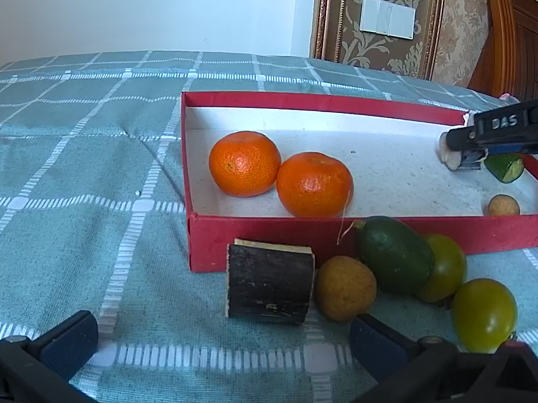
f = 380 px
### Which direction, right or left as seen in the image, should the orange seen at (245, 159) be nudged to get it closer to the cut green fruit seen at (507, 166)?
right

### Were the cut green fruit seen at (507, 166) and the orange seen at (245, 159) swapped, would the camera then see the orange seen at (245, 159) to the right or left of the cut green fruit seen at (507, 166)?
right

